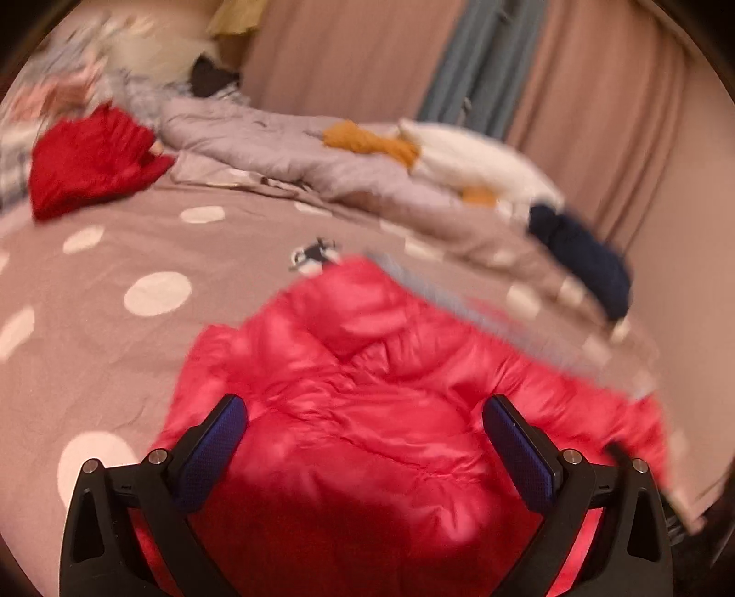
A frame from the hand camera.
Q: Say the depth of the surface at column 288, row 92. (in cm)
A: approx. 104.1 cm
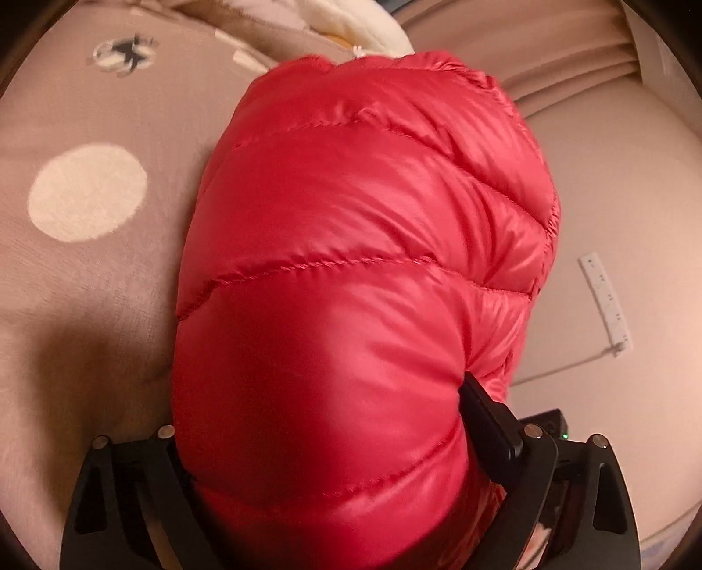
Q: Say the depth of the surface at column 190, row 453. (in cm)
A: approx. 6.3 cm
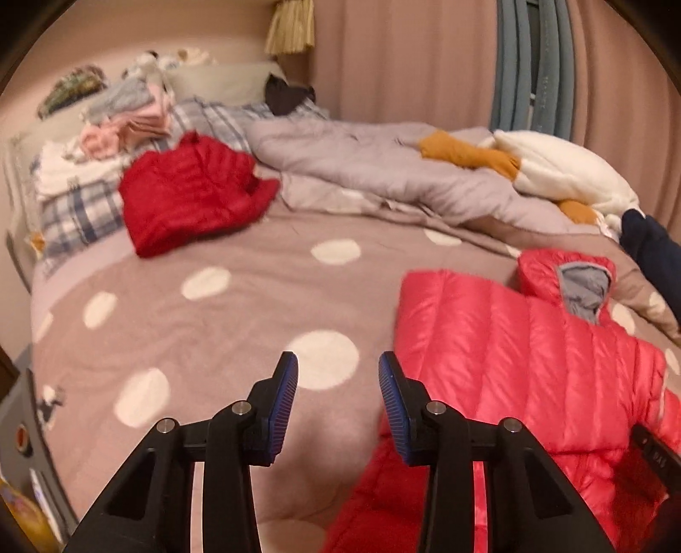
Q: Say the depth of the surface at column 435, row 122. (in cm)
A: approx. 100.4 cm
